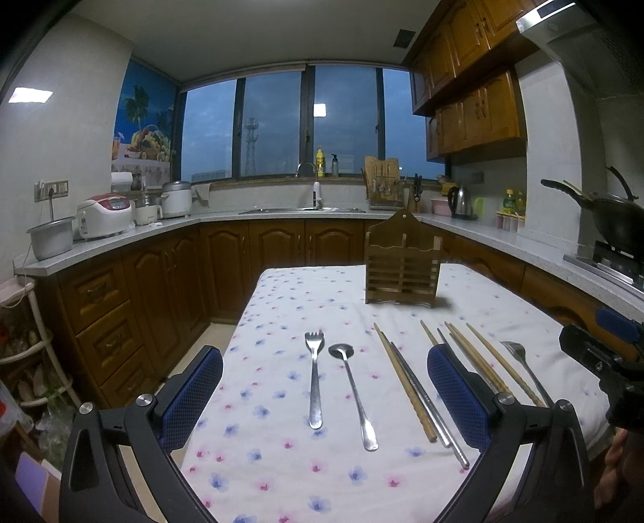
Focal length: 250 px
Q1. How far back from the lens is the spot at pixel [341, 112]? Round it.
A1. about 186 centimeters

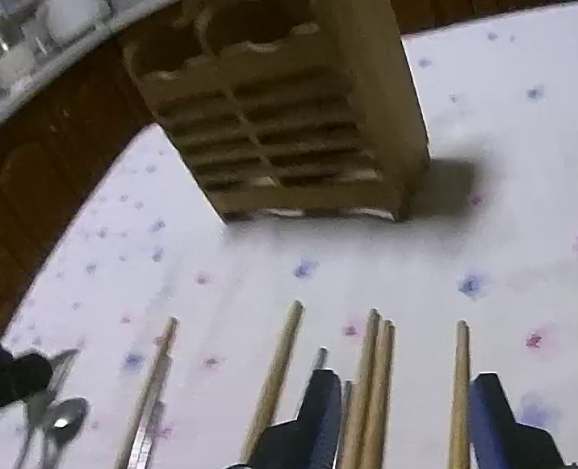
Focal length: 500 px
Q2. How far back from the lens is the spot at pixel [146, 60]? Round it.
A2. about 29 centimeters

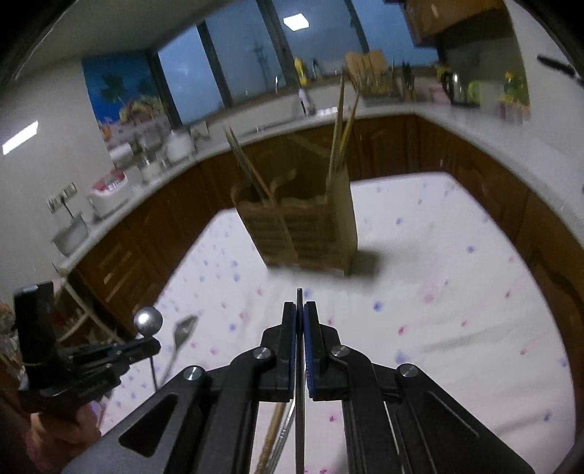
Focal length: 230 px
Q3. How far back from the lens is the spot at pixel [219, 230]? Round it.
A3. about 53 centimeters

